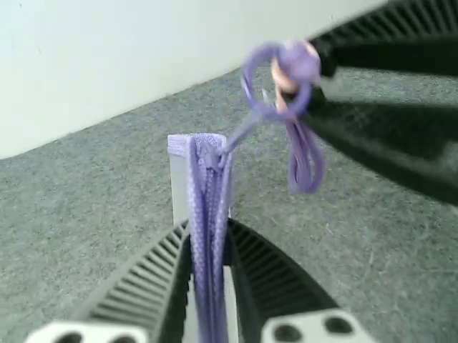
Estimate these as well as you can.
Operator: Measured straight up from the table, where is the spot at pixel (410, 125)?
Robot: 25.9 centimetres
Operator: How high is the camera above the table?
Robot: 32.5 centimetres
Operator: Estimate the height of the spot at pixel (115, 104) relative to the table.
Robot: 1.8 centimetres
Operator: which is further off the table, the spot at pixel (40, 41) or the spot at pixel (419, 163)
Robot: the spot at pixel (419, 163)
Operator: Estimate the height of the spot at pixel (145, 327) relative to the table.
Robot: 24.6 centimetres
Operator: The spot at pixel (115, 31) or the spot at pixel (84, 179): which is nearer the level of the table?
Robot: the spot at pixel (84, 179)
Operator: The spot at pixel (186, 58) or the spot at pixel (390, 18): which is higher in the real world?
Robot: the spot at pixel (390, 18)
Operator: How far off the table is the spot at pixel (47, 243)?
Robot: 0.0 centimetres
